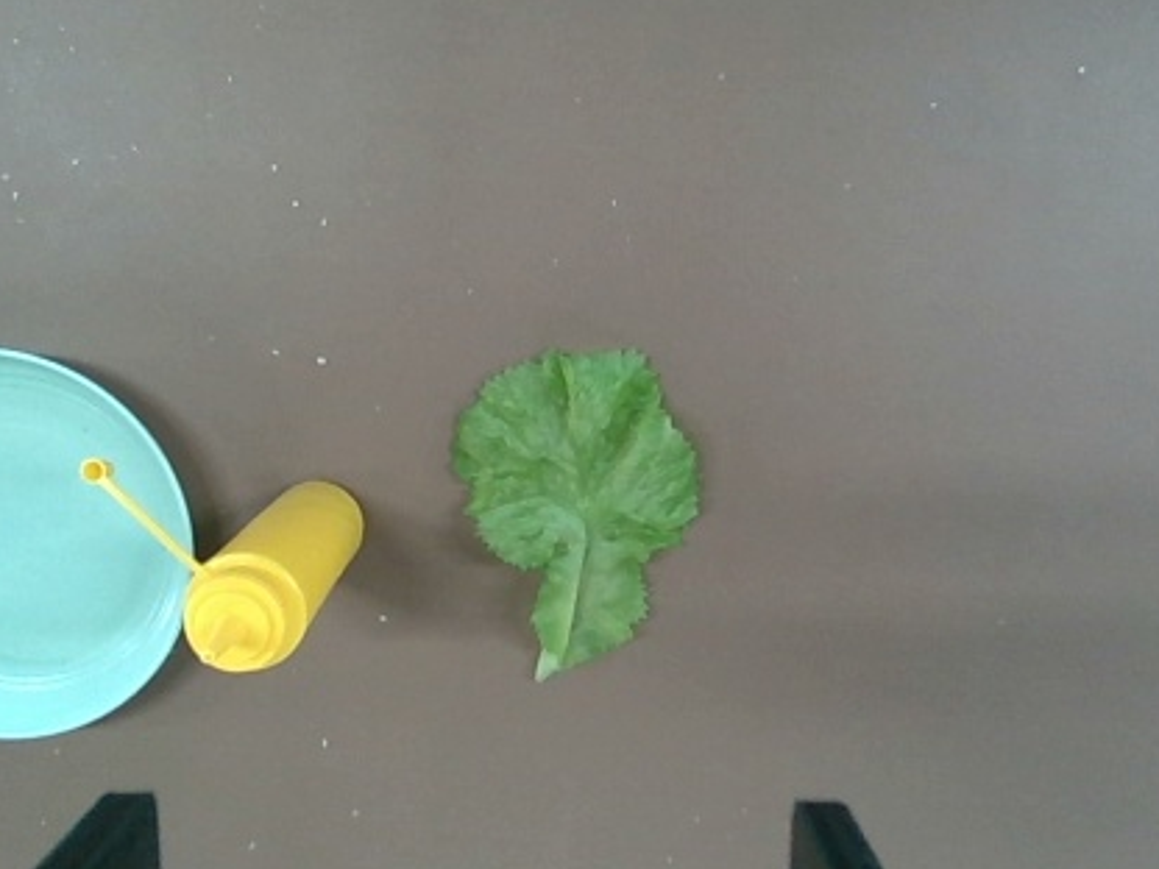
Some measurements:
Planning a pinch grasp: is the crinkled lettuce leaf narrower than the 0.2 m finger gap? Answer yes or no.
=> Yes.
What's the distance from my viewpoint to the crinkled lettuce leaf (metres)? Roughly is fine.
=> Roughly 0.54 m.
